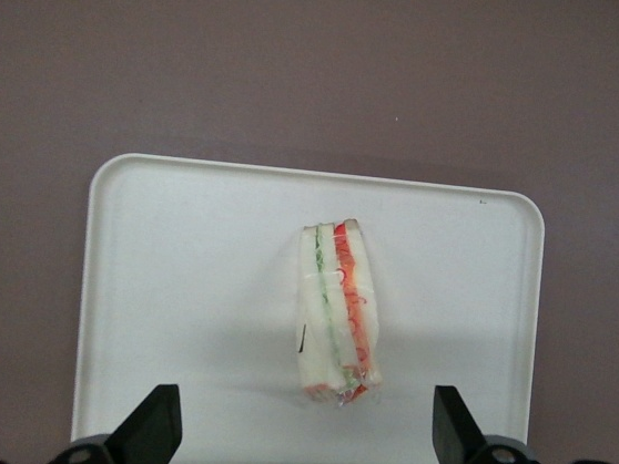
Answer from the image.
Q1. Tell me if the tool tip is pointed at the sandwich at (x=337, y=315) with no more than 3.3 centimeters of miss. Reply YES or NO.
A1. YES

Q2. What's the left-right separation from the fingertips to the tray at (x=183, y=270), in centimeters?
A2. 11.5 centimeters left

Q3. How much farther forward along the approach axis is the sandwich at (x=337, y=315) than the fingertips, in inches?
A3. 5.2 inches

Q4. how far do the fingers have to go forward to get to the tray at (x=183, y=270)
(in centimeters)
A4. 18.7 centimeters

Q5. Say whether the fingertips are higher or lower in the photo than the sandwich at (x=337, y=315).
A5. lower

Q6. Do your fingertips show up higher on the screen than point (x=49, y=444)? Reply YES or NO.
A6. YES

